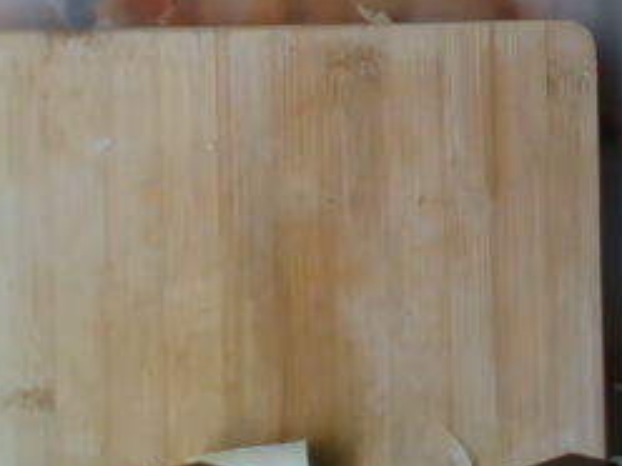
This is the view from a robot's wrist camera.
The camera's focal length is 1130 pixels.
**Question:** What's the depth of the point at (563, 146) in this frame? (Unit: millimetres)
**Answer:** Around 402mm.

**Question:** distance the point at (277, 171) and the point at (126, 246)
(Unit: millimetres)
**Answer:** Around 60mm.

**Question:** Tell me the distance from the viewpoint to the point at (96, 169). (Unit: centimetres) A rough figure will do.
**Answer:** Around 41cm.

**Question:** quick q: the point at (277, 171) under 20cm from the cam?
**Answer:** Nope.

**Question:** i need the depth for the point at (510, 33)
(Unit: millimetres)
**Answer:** Around 401mm.

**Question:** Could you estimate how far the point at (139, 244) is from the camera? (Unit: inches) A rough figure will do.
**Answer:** Around 16in.

